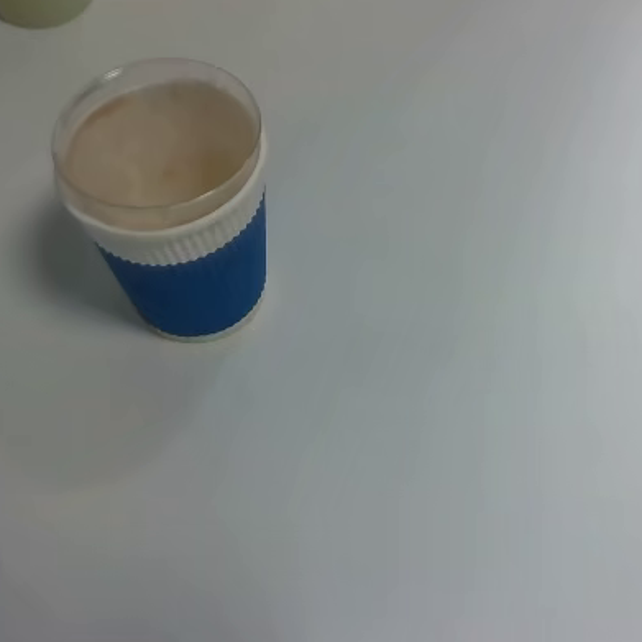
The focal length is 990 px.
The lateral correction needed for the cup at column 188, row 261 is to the left.
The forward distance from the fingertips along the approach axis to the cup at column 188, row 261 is 22.3 centimeters.
